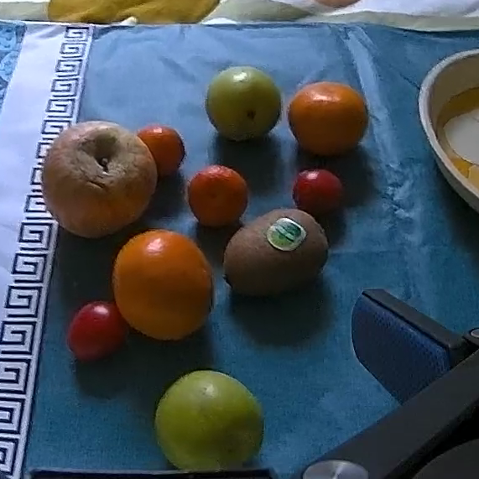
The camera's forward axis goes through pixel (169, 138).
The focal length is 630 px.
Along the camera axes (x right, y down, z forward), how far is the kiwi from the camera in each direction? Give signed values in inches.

2.8, 2.1, 13.7

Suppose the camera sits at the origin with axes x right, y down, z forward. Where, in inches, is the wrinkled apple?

-1.2, 0.5, 14.3

